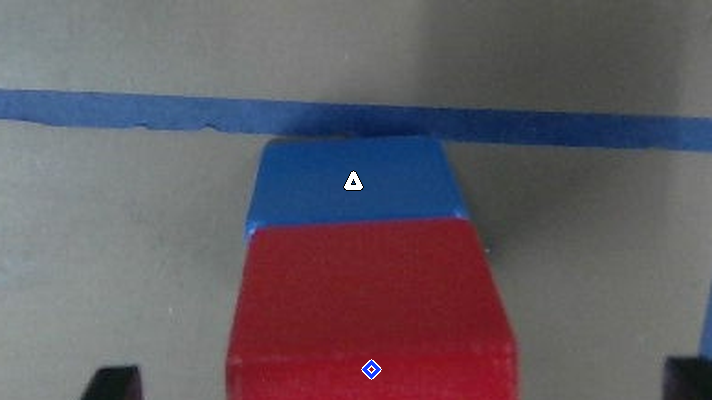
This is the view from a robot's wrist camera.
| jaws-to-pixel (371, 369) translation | left by 5 millimetres / up by 10 millimetres / back by 17 millimetres |
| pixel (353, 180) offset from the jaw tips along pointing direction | 49 millimetres |
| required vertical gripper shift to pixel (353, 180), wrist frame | up by 27 millimetres |
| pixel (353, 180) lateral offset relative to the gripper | left by 7 millimetres |
